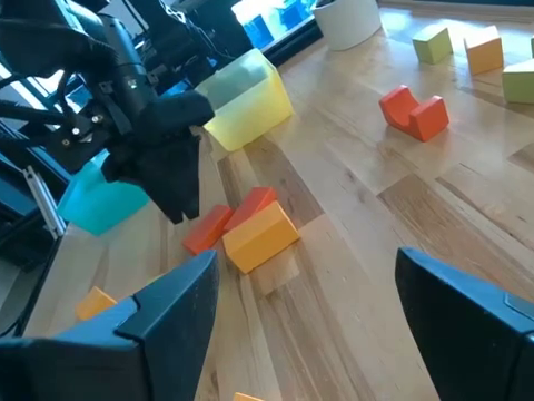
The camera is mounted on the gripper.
Should the end effector go left or right so it's aligned with the light green block seen at (531, 77)? Answer in JSON.
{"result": "right"}
Along the approach vector, what's the offset from the TCP to the orange block seen at (419, 120), in inches? Answer in JSON.
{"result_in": 9.1}
Tell me how much farther the gripper must advance to line up with the light green block seen at (531, 77). Report lengths in inches. Answer in JSON.
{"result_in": 8.0}
In the tool frame, what's the up-or-down component of the offset to the light green block seen at (531, 77) from the tool axis, in inches? Answer in JSON. Use signs: + is up.
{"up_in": 1.9}
If you want to line up with the orange block seen at (419, 120), is it a left or a right move? Answer in JSON.
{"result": "right"}
